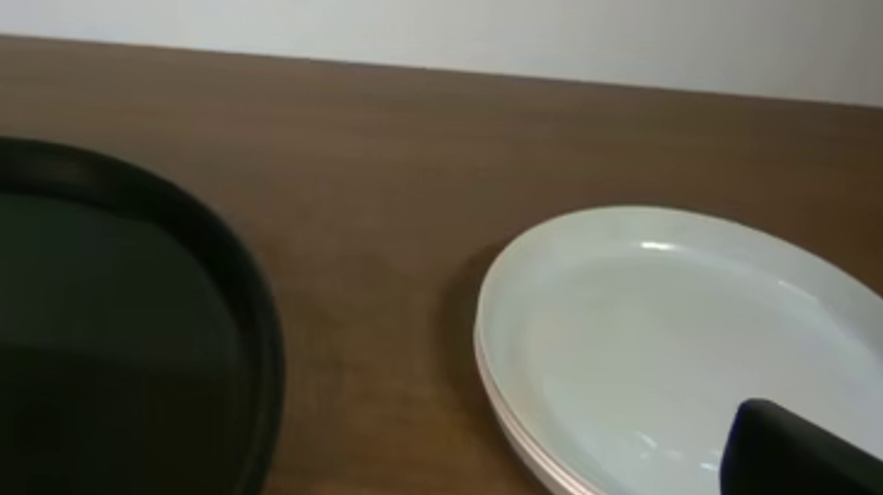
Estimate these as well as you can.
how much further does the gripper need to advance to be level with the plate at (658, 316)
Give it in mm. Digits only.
228
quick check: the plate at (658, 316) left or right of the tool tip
right
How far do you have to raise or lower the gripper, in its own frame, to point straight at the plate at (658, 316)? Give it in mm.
down 151
